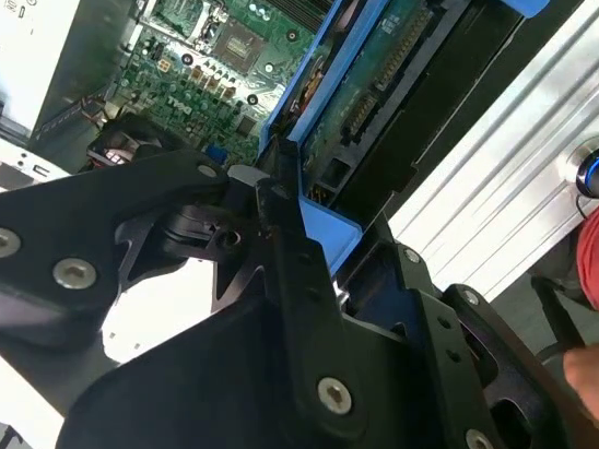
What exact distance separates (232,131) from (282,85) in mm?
73

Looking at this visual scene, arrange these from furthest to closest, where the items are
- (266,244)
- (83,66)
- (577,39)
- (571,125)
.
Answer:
(571,125) → (577,39) → (83,66) → (266,244)

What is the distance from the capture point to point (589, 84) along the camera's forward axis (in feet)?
1.462

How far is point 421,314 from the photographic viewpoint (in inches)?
3.72

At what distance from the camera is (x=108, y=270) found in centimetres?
7.0

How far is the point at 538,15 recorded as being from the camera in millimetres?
254

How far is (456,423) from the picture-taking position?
0.071 m

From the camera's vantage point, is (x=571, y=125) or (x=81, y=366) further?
(x=571, y=125)

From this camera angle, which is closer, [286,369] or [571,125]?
[286,369]

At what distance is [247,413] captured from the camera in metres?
0.064

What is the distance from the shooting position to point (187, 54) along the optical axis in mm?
414

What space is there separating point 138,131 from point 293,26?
0.175m

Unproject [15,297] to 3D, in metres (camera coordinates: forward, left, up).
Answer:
(0.060, 0.039, -0.010)

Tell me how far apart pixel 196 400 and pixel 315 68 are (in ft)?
0.493

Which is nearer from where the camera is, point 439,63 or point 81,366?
point 81,366

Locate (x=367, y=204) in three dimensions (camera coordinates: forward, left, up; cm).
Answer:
(12.9, -2.0, 0.6)

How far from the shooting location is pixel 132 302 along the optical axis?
614mm

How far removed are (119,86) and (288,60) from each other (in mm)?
175

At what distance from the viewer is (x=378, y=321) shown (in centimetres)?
11.2

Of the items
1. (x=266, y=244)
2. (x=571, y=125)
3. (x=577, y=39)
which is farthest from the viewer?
(x=571, y=125)

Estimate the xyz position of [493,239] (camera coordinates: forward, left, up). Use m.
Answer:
(0.550, -0.245, -0.019)

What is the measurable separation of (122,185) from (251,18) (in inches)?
14.28

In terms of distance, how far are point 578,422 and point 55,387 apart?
9.7 cm
